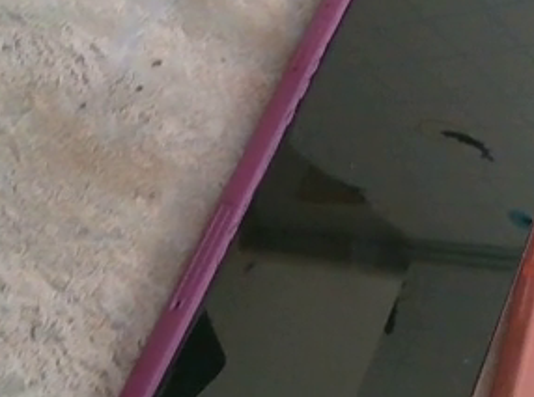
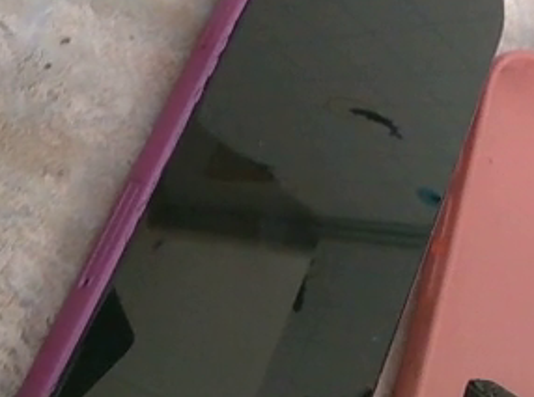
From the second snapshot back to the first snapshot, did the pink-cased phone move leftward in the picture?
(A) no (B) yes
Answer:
A
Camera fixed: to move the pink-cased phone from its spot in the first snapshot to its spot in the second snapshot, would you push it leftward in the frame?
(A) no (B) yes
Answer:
B
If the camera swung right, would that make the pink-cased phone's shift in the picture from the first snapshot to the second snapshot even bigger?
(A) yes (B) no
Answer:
A
